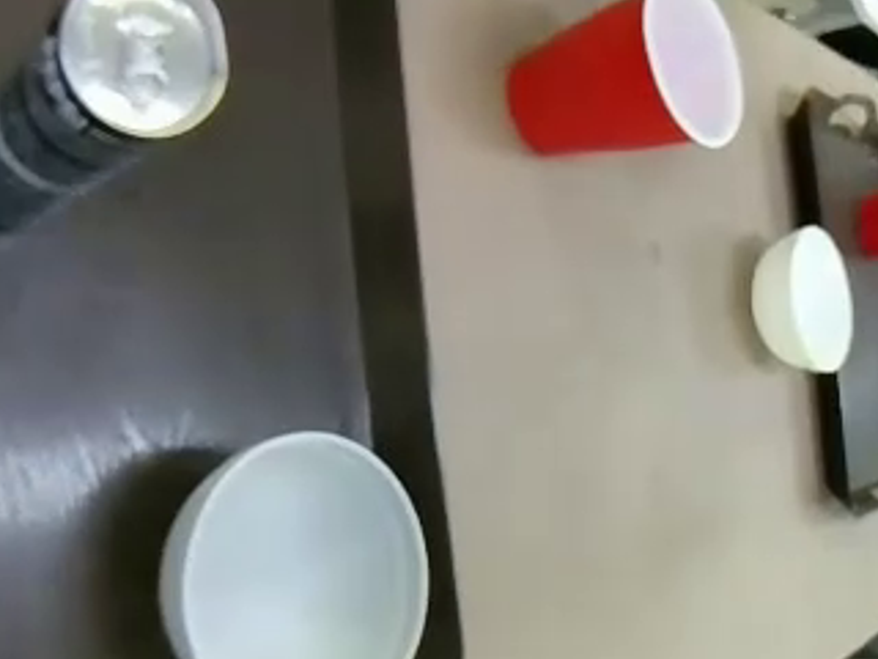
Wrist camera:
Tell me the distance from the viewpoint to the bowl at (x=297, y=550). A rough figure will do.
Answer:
39 cm
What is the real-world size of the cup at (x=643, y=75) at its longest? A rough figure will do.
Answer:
13 cm
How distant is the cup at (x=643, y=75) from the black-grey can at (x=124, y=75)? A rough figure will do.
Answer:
31 cm
